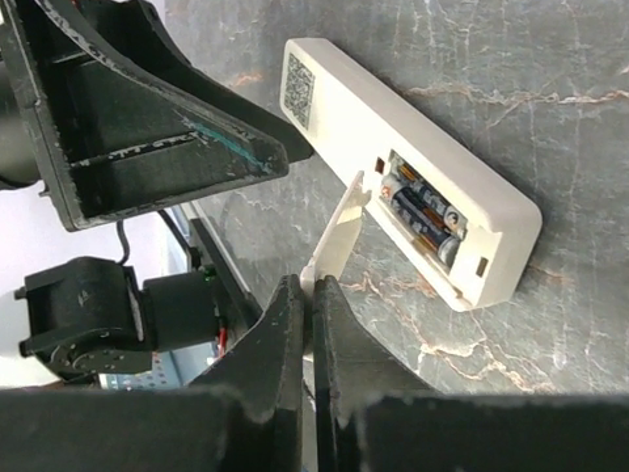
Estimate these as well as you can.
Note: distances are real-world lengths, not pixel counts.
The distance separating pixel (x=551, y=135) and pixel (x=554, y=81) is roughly 1.4 centimetres.
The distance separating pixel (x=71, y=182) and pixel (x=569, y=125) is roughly 16.7 centimetres.
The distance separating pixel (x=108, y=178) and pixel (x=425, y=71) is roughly 12.6 centimetres.
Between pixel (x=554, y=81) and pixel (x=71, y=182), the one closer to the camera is pixel (x=554, y=81).
